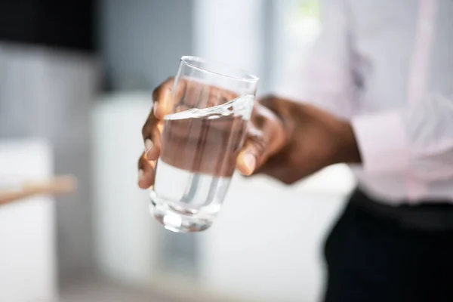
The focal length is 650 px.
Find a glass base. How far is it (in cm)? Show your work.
Position in the image: (177, 217)
Edge pixels: (149, 205), (206, 229)
Size in the image = √((206 - 149)² + (229 - 205)²) = 62 px
True size ≈ 5.0 cm
Distance from the camera = focal length · true size / size in the image = 650 · 5.0 / 62 = 52.4 cm
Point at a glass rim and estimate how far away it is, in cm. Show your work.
Position in the image: (201, 60)
Edge pixels: (180, 58), (258, 79)
Size in the image = √((258 - 180)² + (79 - 58)²) = 81 px
True size ≈ 6.5 cm
Distance from the camera = focal length · true size / size in the image = 650 · 6.5 / 81 = 52.2 cm
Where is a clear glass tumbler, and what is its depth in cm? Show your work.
Position in the image: (200, 143)
Edge pixels: (177, 230), (221, 64)
Size in the image = √((221 - 177)² + (230 - 64)²) = 172 px
True size ≈ 13.7 cm
Distance from the camera = focal length · true size / size in the image = 650 · 13.7 / 172 = 51.8 cm
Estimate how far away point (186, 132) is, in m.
0.506
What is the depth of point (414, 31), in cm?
72.1
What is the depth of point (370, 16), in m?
0.760
